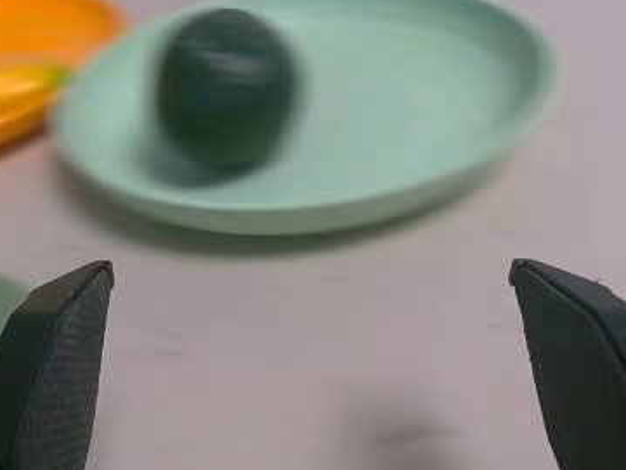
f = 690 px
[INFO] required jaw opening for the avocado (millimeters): 46
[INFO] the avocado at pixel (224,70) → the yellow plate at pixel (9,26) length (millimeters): 216
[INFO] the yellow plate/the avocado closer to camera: avocado
